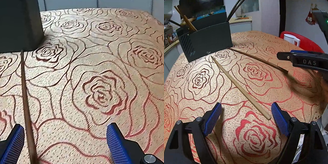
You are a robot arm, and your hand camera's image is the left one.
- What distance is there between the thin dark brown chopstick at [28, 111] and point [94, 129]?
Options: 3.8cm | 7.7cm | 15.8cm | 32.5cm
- 7.7cm
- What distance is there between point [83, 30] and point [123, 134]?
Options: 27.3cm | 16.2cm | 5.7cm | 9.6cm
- 27.3cm
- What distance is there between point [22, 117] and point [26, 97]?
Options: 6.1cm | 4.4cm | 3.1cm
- 3.1cm
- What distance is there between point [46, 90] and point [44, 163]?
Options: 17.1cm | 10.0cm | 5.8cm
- 10.0cm
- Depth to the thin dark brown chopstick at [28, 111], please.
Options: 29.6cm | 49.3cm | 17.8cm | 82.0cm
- 17.8cm
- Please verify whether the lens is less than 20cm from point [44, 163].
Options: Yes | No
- Yes
